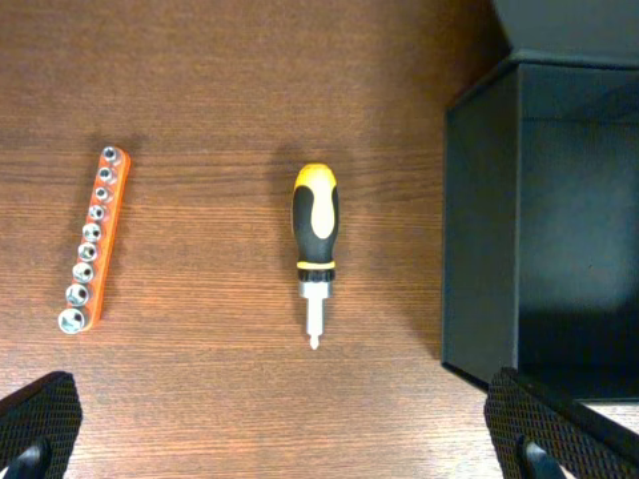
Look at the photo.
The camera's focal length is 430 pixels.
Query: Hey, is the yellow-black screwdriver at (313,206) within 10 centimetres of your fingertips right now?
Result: nope
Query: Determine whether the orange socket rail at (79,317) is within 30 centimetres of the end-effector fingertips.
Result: yep
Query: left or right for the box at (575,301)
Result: right
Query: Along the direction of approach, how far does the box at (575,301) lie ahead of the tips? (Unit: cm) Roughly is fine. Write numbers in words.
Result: nineteen centimetres
